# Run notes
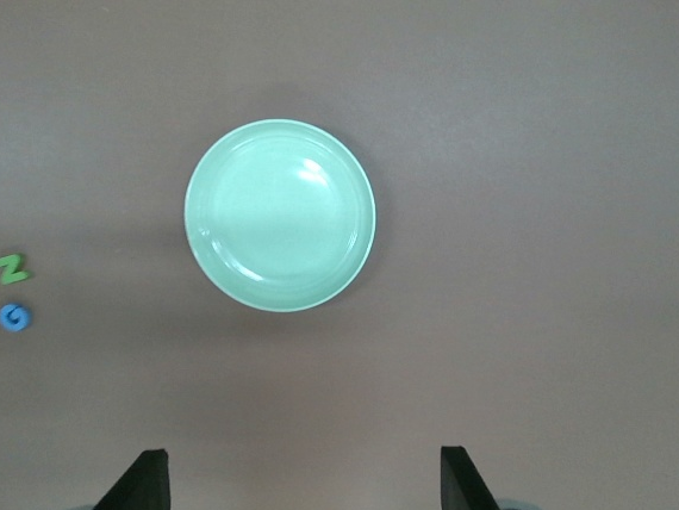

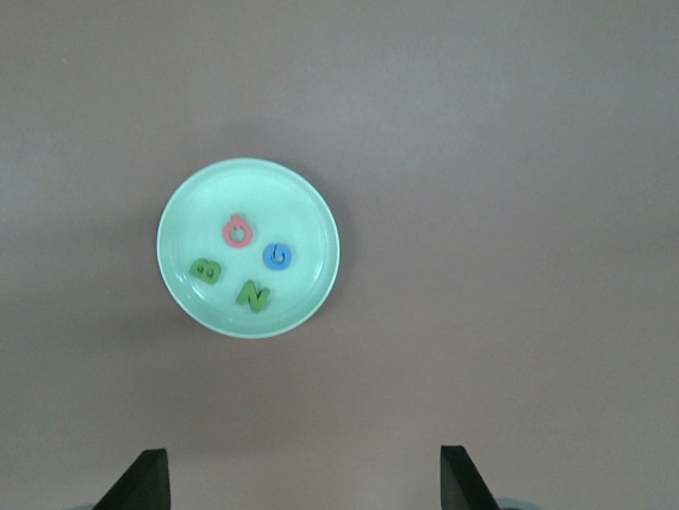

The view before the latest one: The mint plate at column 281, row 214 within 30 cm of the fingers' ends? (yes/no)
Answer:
no
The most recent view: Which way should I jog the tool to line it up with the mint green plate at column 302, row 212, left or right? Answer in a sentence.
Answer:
The mint green plate at column 302, row 212 is positioned to the gripper's left.
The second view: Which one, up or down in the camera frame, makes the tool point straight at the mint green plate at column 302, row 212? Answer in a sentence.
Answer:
To be aimed dead at the mint green plate at column 302, row 212, I should move in my camera view up.
